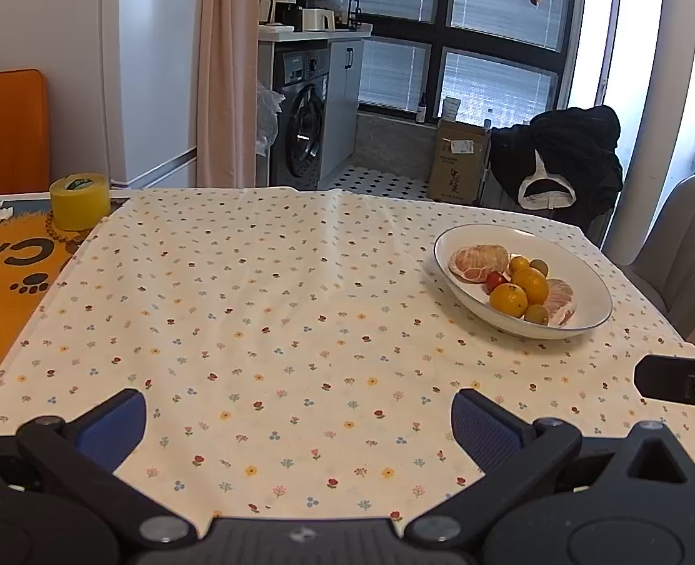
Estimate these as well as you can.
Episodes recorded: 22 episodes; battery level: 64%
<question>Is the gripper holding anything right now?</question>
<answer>No, nothing.</answer>
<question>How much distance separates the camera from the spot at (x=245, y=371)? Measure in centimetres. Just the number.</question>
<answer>35.3</answer>
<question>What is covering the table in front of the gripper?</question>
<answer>The table is covered with a cream cloth printed with small colourful flowers.</answer>
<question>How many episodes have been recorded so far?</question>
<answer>So far, 22 episodes have been recorded.</answer>
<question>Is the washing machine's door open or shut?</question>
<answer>The washing machine's door looks shut.</answer>
